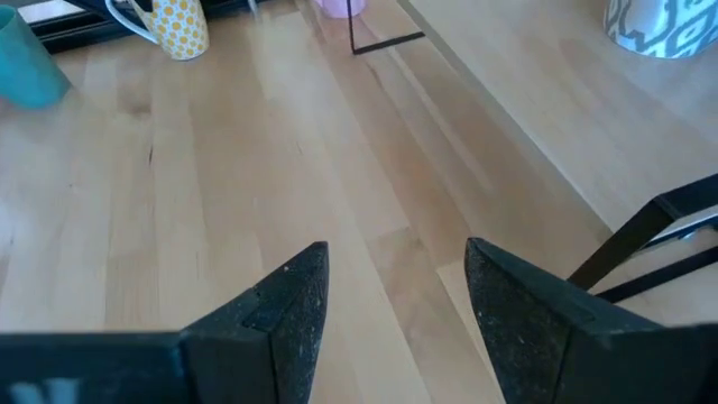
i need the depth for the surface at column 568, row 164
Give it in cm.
That's 18.7 centimeters.
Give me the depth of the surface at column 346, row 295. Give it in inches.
It's about 12.2 inches away.
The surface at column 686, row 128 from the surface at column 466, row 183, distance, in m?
approx 0.184 meters
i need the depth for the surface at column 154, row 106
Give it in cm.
About 47.1 centimeters from the camera.
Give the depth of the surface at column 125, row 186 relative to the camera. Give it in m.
Its depth is about 0.395 meters.
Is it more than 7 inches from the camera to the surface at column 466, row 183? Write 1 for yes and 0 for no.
1
